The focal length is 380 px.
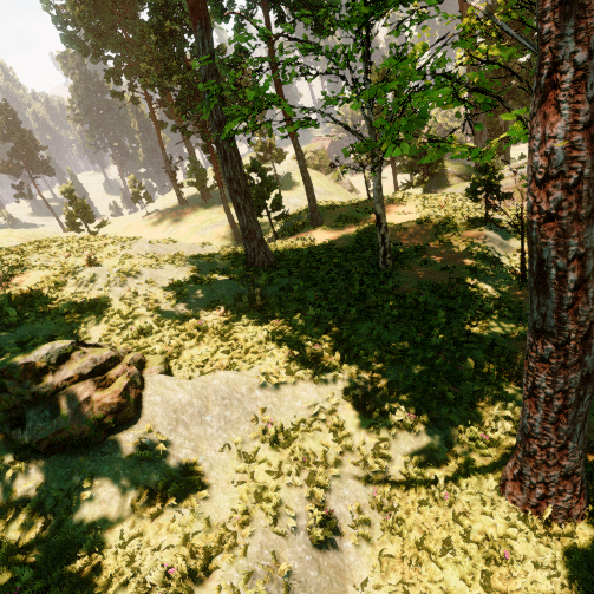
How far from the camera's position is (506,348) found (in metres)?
11.1

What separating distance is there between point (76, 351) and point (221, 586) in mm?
5044

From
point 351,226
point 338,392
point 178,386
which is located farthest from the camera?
point 351,226

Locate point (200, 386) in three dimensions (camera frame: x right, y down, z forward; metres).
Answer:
(-2.28, 2.10, 8.66)

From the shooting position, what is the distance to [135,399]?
7826 mm

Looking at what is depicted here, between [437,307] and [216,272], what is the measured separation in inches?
355

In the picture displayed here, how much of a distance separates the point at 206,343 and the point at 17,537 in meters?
6.02

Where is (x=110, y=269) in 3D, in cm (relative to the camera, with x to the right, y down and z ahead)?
(-720, -103, 1417)

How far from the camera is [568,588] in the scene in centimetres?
606

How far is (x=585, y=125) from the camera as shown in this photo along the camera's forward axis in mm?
4052

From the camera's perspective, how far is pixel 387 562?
7026mm

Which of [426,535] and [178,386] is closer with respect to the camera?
[426,535]

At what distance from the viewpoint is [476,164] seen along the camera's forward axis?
39.6 metres

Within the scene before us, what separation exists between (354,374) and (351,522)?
3.49 metres

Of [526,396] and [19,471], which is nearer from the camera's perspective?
[526,396]

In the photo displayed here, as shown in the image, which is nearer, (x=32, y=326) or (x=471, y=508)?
(x=471, y=508)

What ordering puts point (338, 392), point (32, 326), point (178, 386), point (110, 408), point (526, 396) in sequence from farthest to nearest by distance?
point (32, 326)
point (338, 392)
point (178, 386)
point (110, 408)
point (526, 396)

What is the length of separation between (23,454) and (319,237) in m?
20.0

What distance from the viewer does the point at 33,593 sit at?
551cm

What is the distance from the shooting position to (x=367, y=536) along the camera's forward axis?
23.8ft

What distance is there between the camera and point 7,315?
37.2 ft

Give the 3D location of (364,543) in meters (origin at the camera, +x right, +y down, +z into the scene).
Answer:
(1.28, 4.75, 7.24)

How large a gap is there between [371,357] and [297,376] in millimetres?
2244
